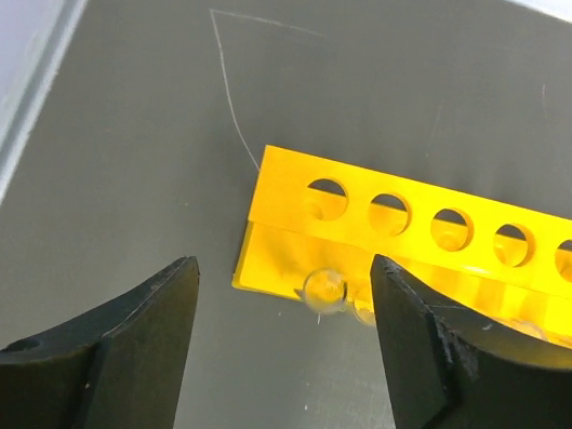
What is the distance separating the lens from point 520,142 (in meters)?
0.309

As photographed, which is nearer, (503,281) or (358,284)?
(503,281)

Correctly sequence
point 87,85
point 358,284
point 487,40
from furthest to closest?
1. point 487,40
2. point 87,85
3. point 358,284

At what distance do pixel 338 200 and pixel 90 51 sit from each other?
8.16 inches

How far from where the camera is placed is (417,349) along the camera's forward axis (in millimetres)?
100

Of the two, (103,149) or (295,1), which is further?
(295,1)

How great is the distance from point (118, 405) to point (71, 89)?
10.80 inches

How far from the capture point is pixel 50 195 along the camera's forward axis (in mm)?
287

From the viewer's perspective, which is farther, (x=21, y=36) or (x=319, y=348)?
(x=21, y=36)

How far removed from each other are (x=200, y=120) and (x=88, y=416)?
0.820ft

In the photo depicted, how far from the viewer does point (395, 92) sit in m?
0.308

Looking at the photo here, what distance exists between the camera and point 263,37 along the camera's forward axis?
1.009ft

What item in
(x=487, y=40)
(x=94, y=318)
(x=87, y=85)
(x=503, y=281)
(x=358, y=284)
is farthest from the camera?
(x=487, y=40)

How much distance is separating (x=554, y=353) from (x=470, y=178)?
25.7cm

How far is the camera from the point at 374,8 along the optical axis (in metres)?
0.315

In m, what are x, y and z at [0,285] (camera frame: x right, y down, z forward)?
(-0.192, 0.048, 0.278)

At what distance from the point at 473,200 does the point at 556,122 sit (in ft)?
0.532

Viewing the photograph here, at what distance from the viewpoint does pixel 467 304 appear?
272 millimetres

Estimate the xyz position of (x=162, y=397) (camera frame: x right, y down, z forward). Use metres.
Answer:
(-0.033, 0.049, 0.112)

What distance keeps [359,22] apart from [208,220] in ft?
0.605

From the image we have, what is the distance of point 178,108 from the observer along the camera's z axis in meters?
0.298

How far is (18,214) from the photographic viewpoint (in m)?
0.284

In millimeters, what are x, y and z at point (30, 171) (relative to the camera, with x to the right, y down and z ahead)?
(-177, -30, 288)
